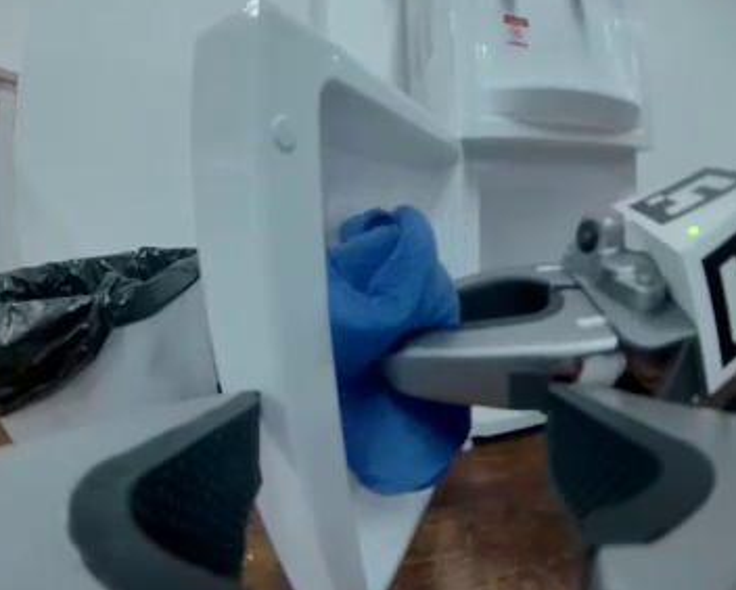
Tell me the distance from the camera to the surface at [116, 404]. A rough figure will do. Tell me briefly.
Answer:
186 millimetres, roughly.
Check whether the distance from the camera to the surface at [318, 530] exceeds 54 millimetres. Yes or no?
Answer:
yes
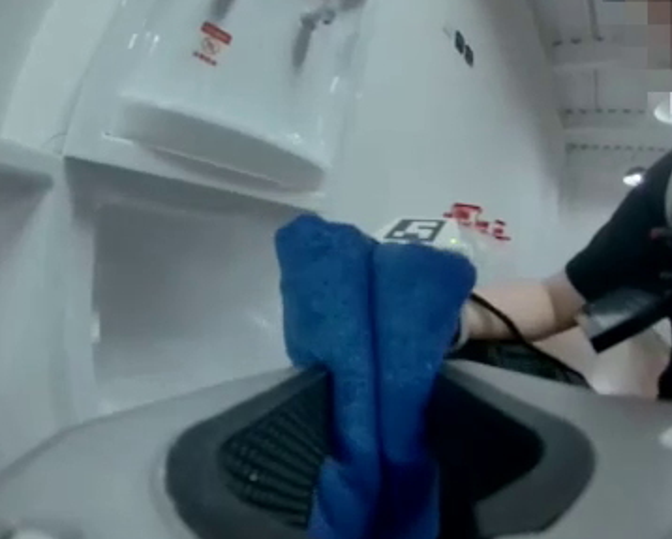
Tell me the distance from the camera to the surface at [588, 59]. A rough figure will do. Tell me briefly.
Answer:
2086 millimetres, roughly.
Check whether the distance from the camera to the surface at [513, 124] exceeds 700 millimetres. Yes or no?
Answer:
yes
